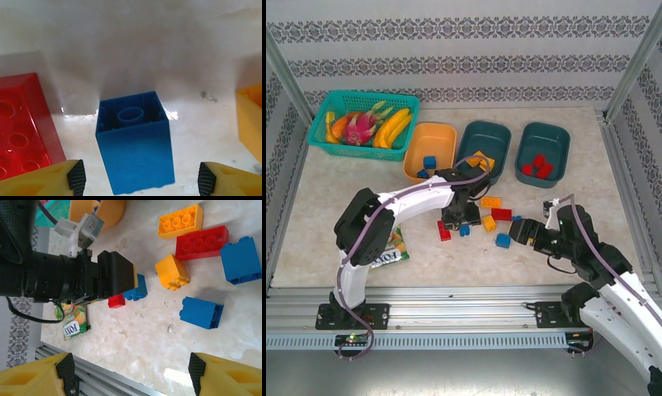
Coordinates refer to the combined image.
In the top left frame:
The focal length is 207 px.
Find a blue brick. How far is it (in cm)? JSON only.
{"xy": [133, 141], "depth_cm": 8.9}
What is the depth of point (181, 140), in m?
0.132
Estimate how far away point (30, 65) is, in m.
0.102
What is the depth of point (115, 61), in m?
0.106
